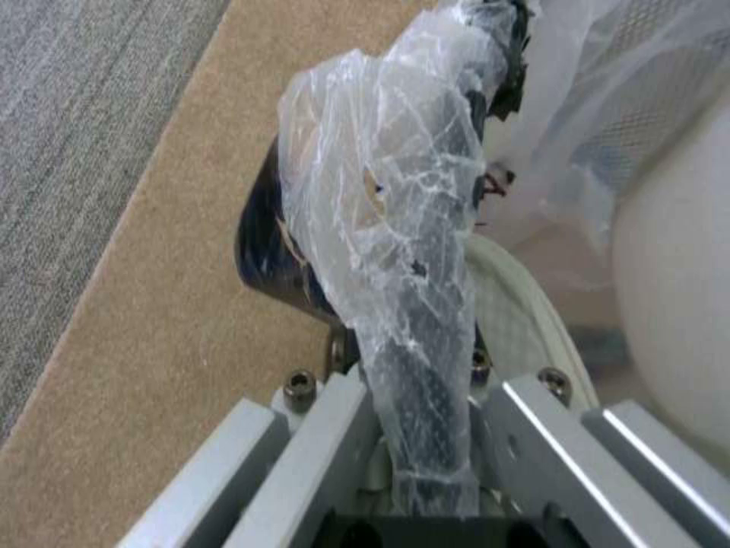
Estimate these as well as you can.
### Is the separation between pixel (228, 373) and the camera under 800mm? Return JSON.
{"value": true}

### Guess how far pixel (79, 57) is from the lens. [millimetres] Return JSON.
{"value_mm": 493}

### distance from camera to pixel (227, 367)? [millimetres] Return JSON.
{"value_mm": 419}

### From this vantage point, how far off is pixel (71, 197)? [millimetres] Return JSON.
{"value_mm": 440}

### What depth would a depth sensor at the camera report for pixel (216, 62)? [millimetres] Return JSON.
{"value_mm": 538}

### How distant is pixel (227, 367) from pixel (71, 197)? [millimetres] Return JSON.
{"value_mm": 246}

